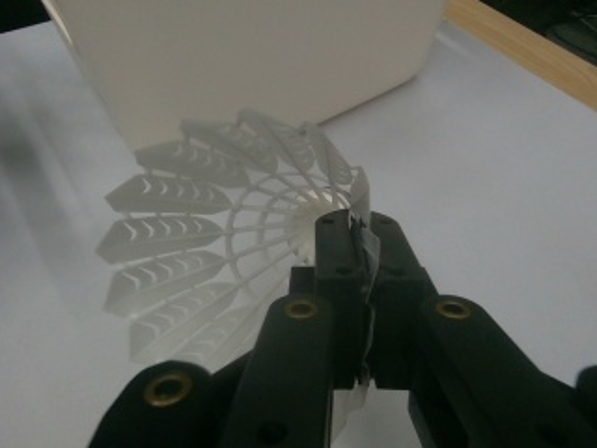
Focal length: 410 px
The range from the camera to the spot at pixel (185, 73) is 0.195 m.
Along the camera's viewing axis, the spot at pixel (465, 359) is 0.060 m out.
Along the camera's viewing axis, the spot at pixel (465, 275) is 0.237 m out.
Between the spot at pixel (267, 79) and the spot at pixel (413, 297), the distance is 0.181 m.
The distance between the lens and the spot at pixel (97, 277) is 0.230 m.
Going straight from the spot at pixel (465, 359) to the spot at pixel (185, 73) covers 0.182 m.
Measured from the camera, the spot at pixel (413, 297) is 0.079 m away.
